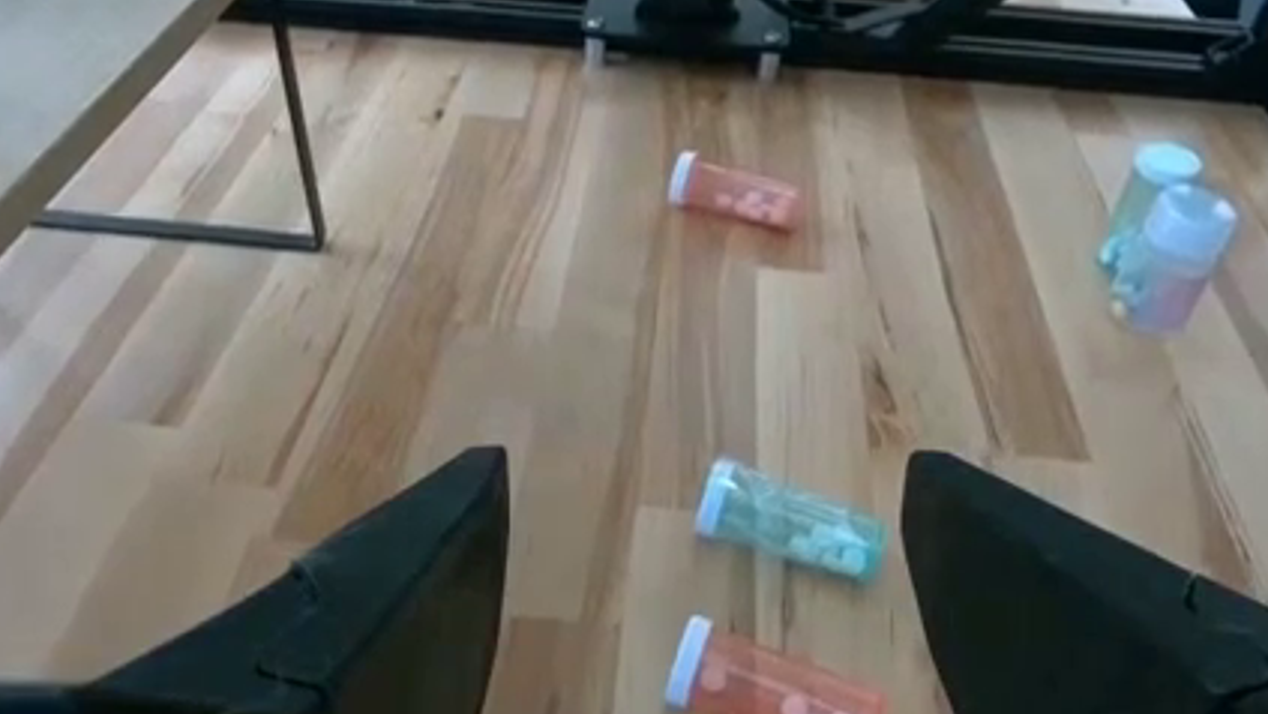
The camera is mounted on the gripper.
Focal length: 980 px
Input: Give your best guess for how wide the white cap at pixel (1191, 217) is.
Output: 31 millimeters
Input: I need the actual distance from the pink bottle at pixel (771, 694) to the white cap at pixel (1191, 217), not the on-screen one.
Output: 263 millimeters
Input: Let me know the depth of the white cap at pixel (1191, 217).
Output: 396 millimeters
